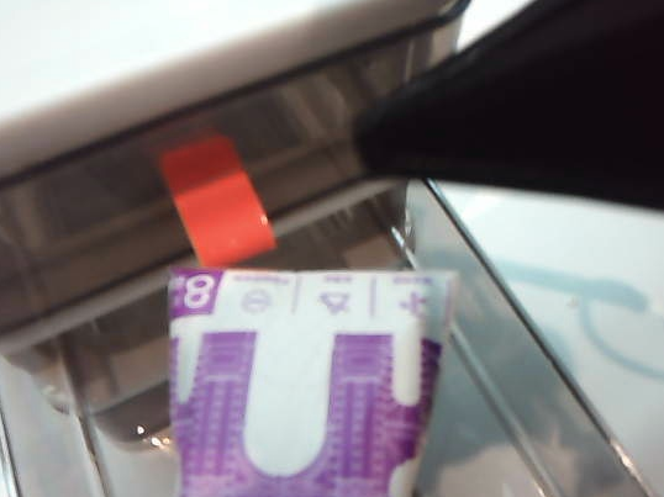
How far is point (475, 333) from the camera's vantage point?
0.231m

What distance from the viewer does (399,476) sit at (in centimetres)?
7.9

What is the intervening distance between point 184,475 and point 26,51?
0.241ft

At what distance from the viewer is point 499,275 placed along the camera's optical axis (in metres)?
0.242

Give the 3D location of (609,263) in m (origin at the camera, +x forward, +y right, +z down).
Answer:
(0.246, 0.124, 0.007)

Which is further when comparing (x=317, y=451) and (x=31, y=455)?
(x=31, y=455)

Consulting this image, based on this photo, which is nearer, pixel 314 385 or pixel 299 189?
pixel 314 385

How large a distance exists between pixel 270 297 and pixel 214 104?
3.7cm

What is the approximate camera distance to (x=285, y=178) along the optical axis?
12.9cm

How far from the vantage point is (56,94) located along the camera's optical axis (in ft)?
0.301

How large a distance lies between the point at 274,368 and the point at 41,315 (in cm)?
6.7

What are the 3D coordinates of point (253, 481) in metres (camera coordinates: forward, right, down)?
(0.081, -0.011, 0.034)

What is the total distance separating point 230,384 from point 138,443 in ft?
0.484

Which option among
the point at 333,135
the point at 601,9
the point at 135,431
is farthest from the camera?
the point at 135,431

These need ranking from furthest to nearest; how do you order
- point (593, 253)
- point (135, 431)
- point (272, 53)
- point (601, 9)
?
point (593, 253)
point (135, 431)
point (272, 53)
point (601, 9)

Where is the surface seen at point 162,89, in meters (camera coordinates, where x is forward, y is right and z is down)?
(0.097, -0.028, -0.027)

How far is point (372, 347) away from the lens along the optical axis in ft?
0.288

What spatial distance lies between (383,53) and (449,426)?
0.492 feet

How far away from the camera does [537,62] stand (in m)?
0.085

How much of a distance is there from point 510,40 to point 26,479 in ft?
0.717

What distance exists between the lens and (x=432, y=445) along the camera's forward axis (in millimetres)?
208

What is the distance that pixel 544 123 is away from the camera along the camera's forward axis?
0.089 metres

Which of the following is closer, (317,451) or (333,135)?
(317,451)
